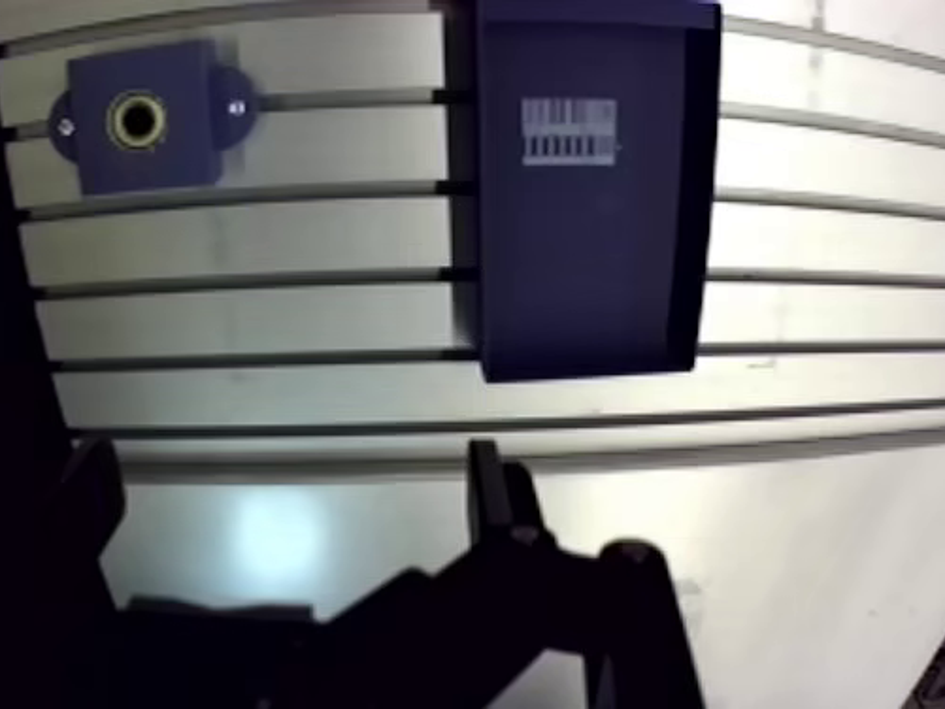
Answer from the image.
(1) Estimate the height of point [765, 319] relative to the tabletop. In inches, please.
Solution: 0.0
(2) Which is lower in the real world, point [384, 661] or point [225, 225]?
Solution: point [225, 225]
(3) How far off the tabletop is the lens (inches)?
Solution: 15.1
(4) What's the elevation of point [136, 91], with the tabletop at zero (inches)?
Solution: 1.1
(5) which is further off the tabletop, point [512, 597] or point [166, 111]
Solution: point [512, 597]
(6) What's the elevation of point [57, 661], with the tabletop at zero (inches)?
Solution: 12.7
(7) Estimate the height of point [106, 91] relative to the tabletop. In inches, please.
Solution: 1.1
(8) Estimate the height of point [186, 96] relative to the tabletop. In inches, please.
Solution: 1.1
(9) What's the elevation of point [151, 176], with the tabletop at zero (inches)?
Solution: 1.1
